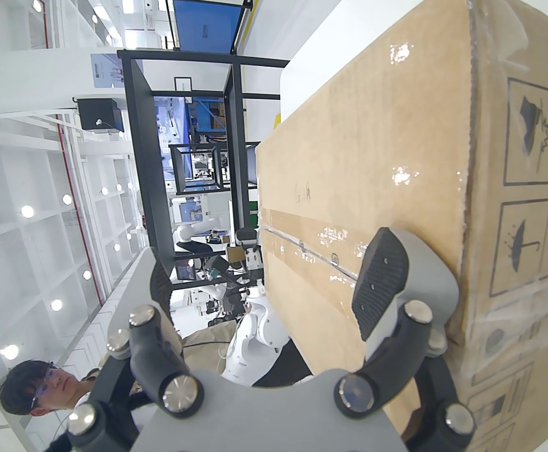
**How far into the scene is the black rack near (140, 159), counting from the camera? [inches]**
29.8 inches

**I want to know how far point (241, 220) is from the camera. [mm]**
987 millimetres

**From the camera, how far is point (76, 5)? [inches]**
136.0 inches

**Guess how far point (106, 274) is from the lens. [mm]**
4592 millimetres

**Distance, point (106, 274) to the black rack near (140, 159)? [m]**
4.905 metres

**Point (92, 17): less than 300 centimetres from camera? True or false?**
false

